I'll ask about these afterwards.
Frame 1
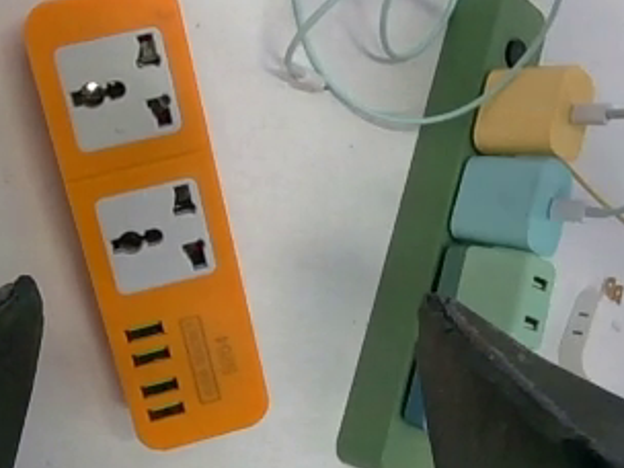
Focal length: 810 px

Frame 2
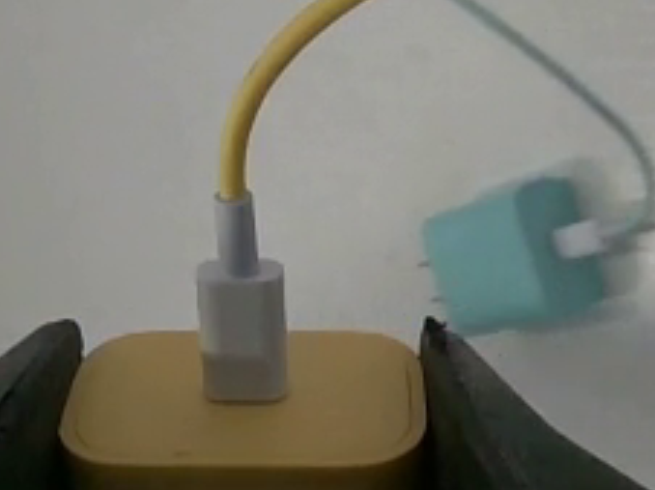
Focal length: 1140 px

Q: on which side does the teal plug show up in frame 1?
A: right
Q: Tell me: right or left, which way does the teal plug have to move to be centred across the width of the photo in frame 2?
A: left
